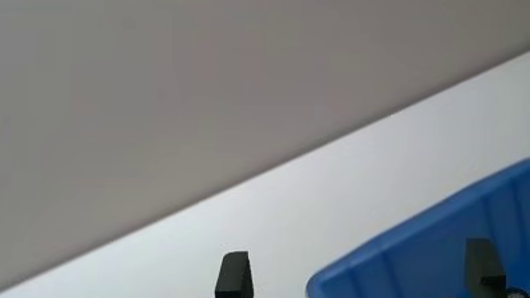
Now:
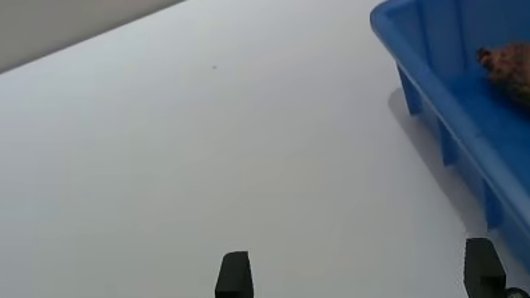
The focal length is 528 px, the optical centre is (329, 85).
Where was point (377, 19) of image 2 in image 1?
[312, 292]
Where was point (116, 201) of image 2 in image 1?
out of view
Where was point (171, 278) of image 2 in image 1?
out of view
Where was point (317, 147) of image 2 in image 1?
out of view
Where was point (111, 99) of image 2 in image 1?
out of view
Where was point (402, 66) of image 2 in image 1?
out of view
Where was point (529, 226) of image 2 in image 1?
out of view
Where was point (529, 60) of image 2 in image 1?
out of view
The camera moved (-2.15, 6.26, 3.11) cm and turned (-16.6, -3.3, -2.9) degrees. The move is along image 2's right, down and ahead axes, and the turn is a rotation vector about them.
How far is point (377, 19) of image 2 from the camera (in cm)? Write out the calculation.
Match in image 1: (312, 292)
Lens distortion: small
Without the rotation = (312, 292) rotated by (16.6, 3.3, 2.9) degrees = (337, 129)
Disparity in y = 129 - 19 = 110 px
Pixels from centre = 129 - 85 = 44 px
Depth = (focal length × move down - pixels from centre × move ahead) / disparity = (528 × 6.26 - 44 × 3.11) / 110 = (3305.28 - 136.84) / 110 = 3168.44 / 110 = 28.8 cm
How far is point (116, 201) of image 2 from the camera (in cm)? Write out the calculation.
Match in image 1: out of view, so can't triangulate
Depth by eye ≈ 33.4 cm
